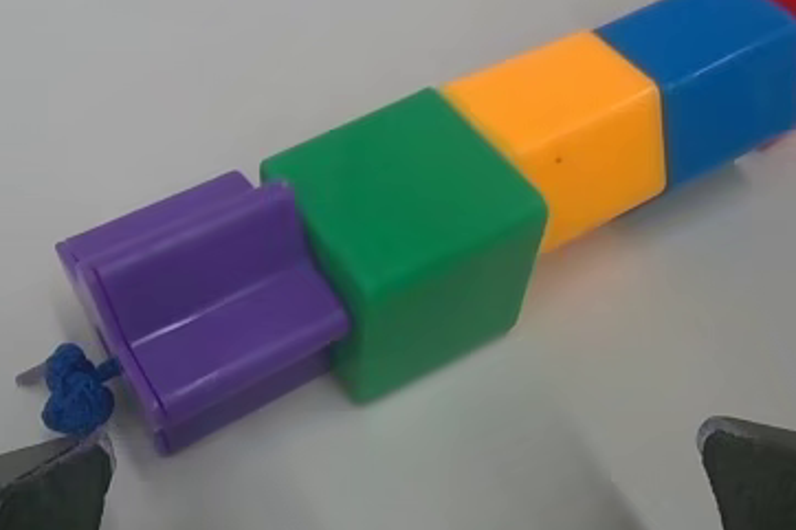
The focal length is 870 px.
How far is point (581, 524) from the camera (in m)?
0.13
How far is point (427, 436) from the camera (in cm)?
13.9
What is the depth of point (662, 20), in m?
0.15
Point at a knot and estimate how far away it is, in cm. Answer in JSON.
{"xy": [71, 392], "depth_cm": 13.2}
